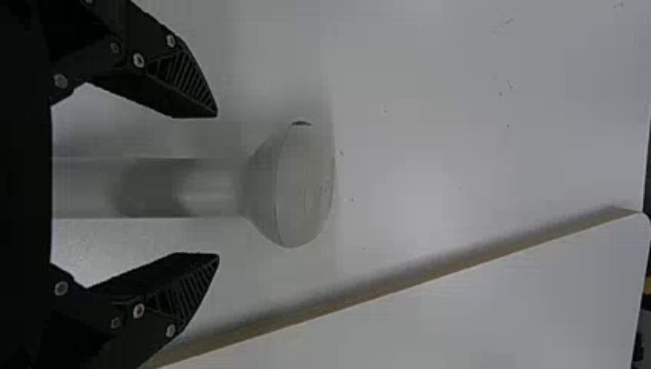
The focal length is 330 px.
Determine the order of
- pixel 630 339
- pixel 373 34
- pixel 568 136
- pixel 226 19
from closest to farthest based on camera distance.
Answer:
pixel 226 19, pixel 373 34, pixel 568 136, pixel 630 339

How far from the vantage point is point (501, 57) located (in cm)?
28.3

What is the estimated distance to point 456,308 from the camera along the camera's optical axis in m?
0.280

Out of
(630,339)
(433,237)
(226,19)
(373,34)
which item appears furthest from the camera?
(630,339)

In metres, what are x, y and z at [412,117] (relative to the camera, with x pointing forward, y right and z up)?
(0.259, 0.063, 0.051)

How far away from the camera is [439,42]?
25.9 cm

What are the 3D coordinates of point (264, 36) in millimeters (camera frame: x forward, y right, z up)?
(212, -42, 94)

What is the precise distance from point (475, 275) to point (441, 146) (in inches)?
4.44

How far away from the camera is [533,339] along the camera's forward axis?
0.327m

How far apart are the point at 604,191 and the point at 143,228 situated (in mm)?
442

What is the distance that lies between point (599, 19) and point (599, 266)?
24.9 cm

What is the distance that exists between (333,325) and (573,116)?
0.996 feet

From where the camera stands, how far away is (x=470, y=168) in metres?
0.288

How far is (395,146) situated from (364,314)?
12.8 cm

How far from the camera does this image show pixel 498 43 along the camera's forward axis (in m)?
0.281

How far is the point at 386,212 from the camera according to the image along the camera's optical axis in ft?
0.860

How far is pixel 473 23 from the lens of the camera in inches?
10.58

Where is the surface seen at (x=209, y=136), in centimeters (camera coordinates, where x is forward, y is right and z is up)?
(20.8, -7.6, 2.9)

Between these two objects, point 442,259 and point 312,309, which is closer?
point 312,309

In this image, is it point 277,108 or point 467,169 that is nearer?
point 277,108

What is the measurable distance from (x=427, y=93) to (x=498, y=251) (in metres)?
0.161

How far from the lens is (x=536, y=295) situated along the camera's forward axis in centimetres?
31.6

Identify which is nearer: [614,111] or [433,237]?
[433,237]
